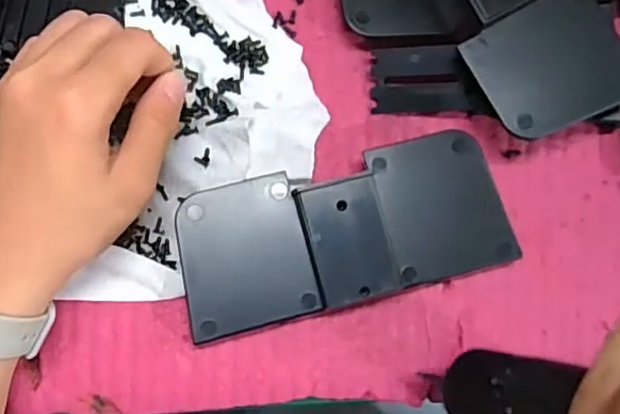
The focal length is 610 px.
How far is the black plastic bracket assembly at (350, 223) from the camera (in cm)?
30.5
